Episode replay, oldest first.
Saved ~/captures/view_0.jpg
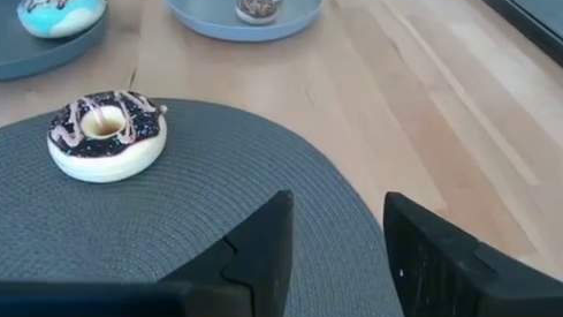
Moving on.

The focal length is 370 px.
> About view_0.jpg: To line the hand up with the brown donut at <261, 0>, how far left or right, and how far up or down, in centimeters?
Left by 6 centimetres / up by 7 centimetres
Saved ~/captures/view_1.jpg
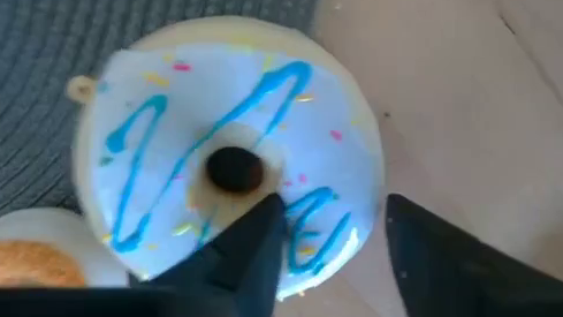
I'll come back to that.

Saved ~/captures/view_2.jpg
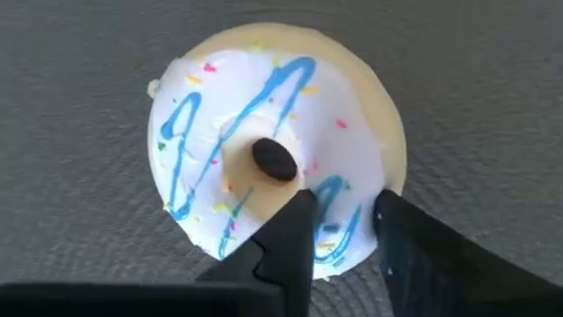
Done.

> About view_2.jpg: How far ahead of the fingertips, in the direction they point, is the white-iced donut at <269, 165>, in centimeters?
2 centimetres
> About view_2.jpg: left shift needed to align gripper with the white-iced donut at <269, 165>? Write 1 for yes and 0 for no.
1
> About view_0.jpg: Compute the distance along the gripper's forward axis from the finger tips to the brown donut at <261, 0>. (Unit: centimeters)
37 centimetres
